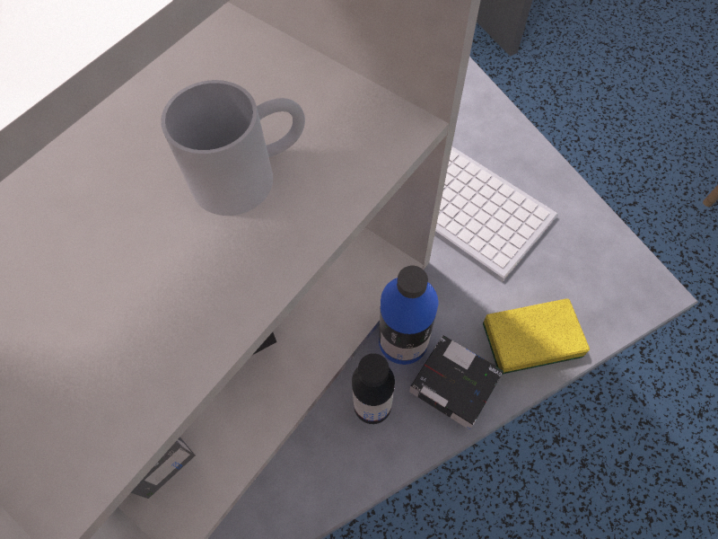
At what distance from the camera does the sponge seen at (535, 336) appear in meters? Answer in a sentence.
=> I'd say 0.697 meters.
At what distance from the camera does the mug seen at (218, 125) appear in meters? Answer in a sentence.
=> I'd say 0.477 meters.
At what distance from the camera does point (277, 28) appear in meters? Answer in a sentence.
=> I'd say 0.575 meters.
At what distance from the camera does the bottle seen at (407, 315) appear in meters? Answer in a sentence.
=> I'd say 0.595 meters.
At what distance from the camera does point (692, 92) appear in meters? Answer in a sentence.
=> I'd say 1.966 meters.
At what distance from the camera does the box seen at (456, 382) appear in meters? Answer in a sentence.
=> I'd say 0.673 meters.
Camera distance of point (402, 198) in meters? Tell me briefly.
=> 0.666 meters from the camera.
